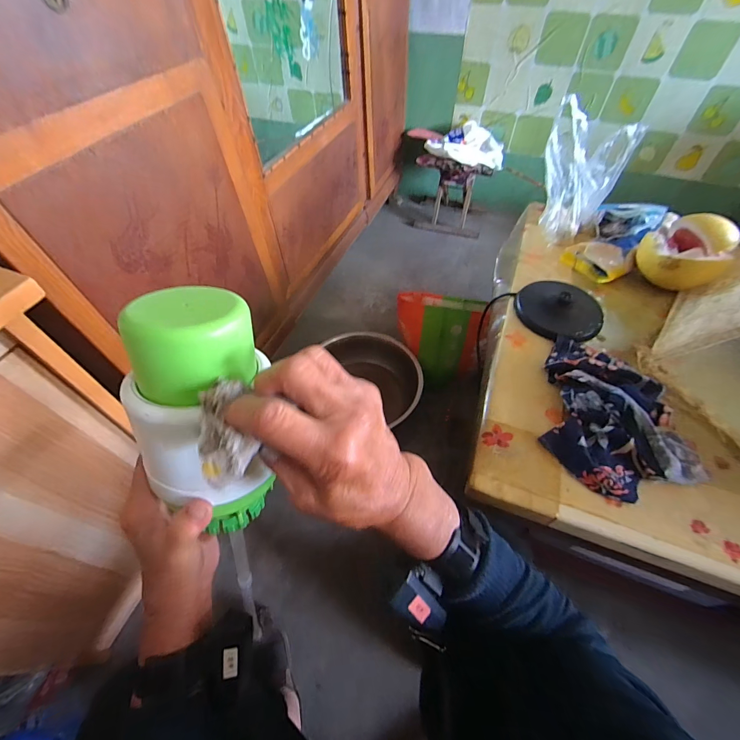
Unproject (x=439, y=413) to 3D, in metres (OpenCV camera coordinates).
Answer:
(0.212, 0.133, 1.069)

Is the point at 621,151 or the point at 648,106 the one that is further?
the point at 648,106

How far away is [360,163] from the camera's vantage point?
1295mm

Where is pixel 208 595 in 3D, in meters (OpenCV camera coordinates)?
(-0.158, 0.221, 0.344)

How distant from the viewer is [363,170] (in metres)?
1.333

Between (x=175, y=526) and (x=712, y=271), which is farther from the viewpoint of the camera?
(x=712, y=271)

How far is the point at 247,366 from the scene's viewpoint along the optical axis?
275 millimetres

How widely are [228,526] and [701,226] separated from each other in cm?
89.1

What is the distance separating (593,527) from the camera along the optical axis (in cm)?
43.4

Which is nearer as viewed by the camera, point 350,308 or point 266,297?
point 266,297

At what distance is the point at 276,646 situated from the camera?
70.8 centimetres

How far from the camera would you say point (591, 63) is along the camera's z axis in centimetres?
126.0

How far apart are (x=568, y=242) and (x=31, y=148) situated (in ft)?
3.009

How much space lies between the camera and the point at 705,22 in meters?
1.089

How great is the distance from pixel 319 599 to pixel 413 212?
168.3 cm

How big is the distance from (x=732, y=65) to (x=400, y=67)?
109.2cm

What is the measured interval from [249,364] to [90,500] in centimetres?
50.5

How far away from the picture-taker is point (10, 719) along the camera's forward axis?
60.3 cm

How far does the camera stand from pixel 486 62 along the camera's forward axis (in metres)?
1.365

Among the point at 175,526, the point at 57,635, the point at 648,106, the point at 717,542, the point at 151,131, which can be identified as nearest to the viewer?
the point at 175,526

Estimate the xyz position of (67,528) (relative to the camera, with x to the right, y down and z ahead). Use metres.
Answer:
(-0.473, 0.249, 0.549)

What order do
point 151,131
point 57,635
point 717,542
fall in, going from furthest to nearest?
point 57,635 → point 151,131 → point 717,542

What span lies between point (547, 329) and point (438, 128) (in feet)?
4.571
